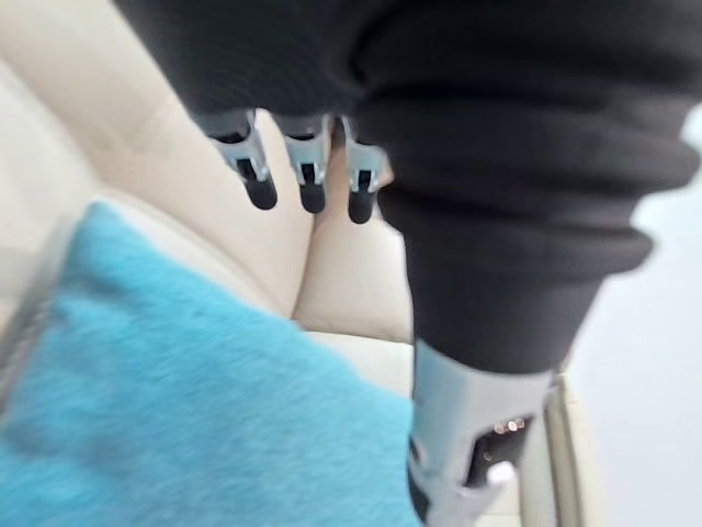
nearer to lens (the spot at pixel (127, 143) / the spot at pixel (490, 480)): the spot at pixel (490, 480)
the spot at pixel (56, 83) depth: 0.151 m
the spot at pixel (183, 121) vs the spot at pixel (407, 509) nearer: the spot at pixel (407, 509)
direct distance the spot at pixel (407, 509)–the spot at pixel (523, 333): 0.159 m
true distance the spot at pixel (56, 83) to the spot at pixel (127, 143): 0.040 m
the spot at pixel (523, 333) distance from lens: 0.054 m
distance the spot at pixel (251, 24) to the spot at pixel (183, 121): 0.210 m
